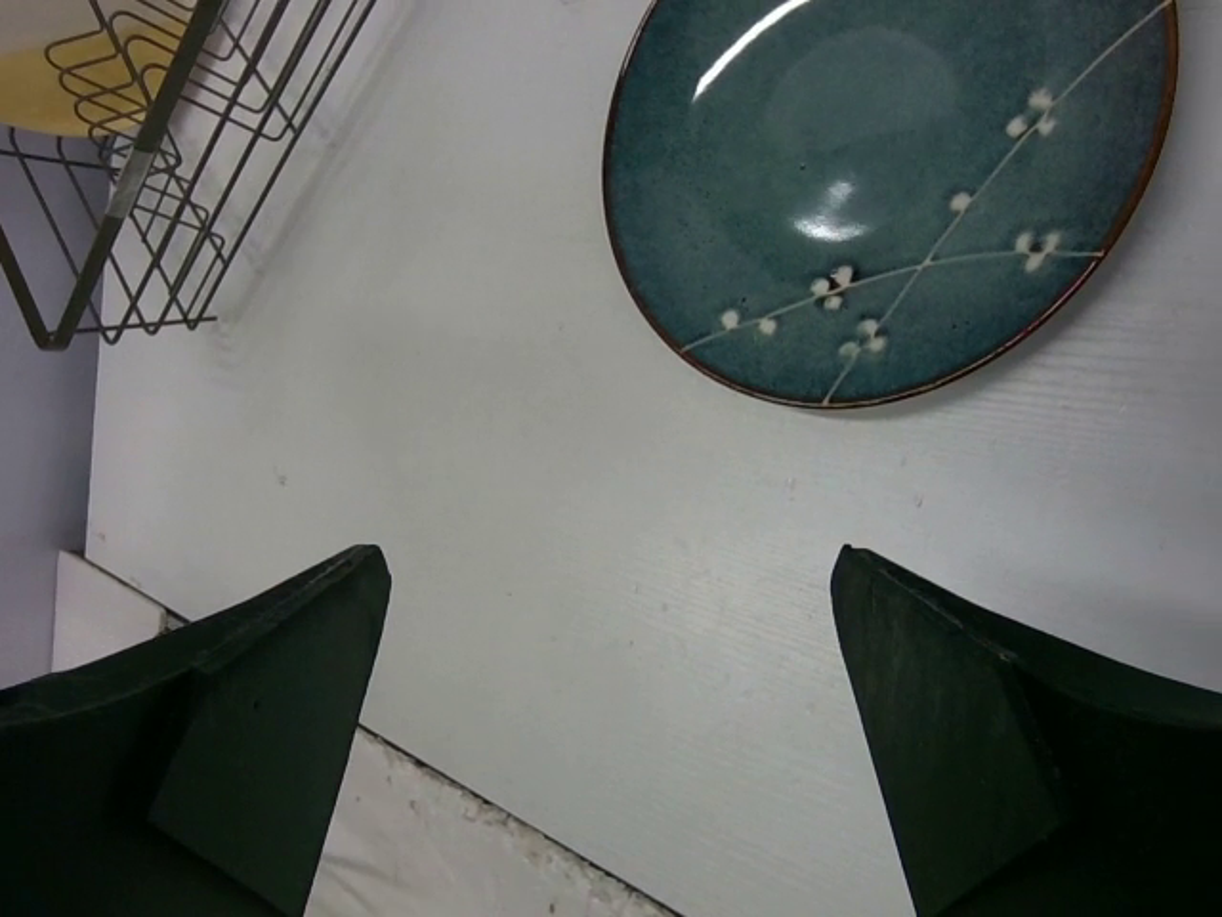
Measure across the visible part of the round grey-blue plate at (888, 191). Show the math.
Physical span ≈ 20.3 cm
Edges: (604, 204), (1137, 204)
Span in the image = 1137 - 604 = 533 px
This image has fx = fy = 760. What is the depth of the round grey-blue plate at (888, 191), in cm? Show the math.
Distance from the camera = focal length · physical span / span in the image = 760 · 20.3 / 533 = 28.9 cm
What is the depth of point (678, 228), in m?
0.334
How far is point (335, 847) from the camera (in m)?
0.498
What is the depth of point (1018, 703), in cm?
7.9
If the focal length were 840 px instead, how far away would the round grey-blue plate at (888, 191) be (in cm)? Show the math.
Distance from the camera = focal length · physical span / span in the image = 840 · 20.3 / 533 = 32.0 cm
